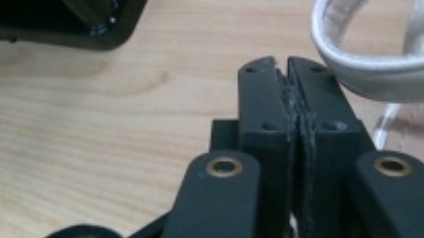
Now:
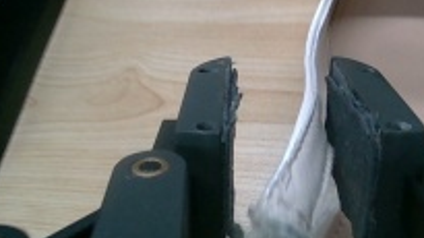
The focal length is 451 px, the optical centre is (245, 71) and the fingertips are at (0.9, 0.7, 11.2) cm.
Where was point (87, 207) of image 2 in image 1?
[232, 55]
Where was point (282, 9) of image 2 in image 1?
out of view
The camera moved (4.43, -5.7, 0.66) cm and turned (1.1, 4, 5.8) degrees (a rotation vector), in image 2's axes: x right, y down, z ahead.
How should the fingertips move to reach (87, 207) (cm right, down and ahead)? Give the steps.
Match in image 1: (232, 55)
Lens distortion: small
With the camera's turn undone = (232, 55) rotated by (-1.1, -4, -5.8) degrees = (199, 67)
Parallax in y = 67 - 207 = -140 px
Pixels from centre = 67 - 71 = -4 px
Depth = (focal length * move down - pixels from centre * move ahead) / parallax = (451 * (-5.7) - (-4) * 0.66) / (-140) = (-2570.7 - (-2.64)) / (-140) = -2568.06 / (-140) = 18.3 cm
Right of the camera = (x - centre x) * depth / focal length = (87 - 245) * 18.3 / 451 = -6.4 cm
Down from the camera = (y - centre y) * depth / focal length = (207 - 71) * 18.3 / 451 = 5.5 cm
From the fingertips = (right, down, depth) - fingertips = (-6.4, 5.5, 18.3) - (0.9, 0.7, 11.2) = (-7.3, 4.8, 7.1) cm
Is that point where the fingertips would close? no
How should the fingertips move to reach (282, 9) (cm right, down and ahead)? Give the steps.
Match in image 1: out of view, so can't triangulate
Estimated depth: about 20.3 cm
Right of the camera = (x - centre x) * depth / focal length = (282 - 245) * 20.3 / 451 = 1.7 cm
Down from the camera = (y - centre y) * depth / focal length = (9 - 71) * 20.3 / 451 = -2.8 cm
From the fingertips = (right, down, depth) - fingertips = (1.7, -2.8, 20.3) - (0.9, 0.7, 11.2) = (0.8, -3.5, 9.1) cm
Is that point where the fingertips would close? no
